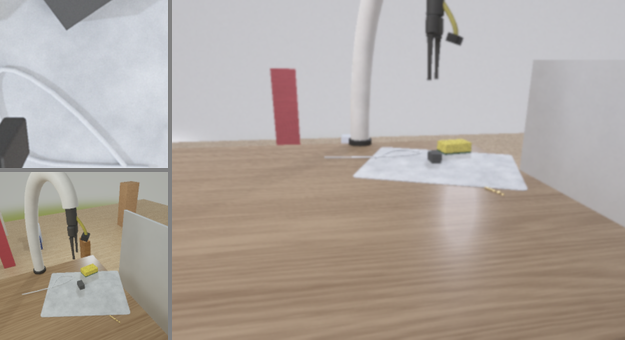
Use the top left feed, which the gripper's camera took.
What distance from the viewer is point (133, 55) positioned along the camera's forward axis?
14.37 inches

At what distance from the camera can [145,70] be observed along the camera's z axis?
369mm

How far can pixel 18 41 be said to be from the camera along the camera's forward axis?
1.226 ft

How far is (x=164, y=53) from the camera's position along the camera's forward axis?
36.1 cm

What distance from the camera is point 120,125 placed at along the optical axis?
15.48 inches

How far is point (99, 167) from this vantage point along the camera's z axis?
40.8 centimetres
